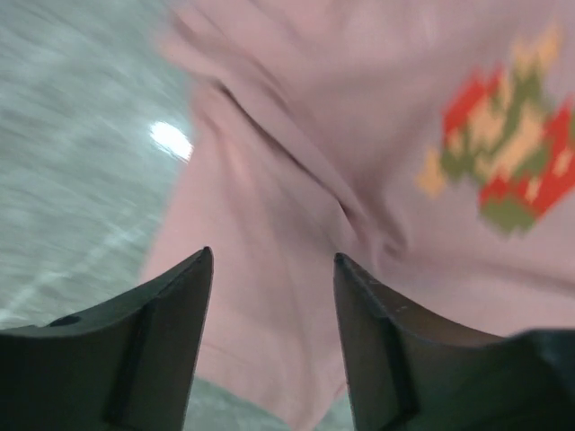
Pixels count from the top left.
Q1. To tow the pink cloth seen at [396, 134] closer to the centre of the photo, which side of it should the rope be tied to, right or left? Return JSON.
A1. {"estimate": "left"}

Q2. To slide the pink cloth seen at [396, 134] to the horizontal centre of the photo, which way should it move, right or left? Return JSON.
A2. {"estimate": "left"}

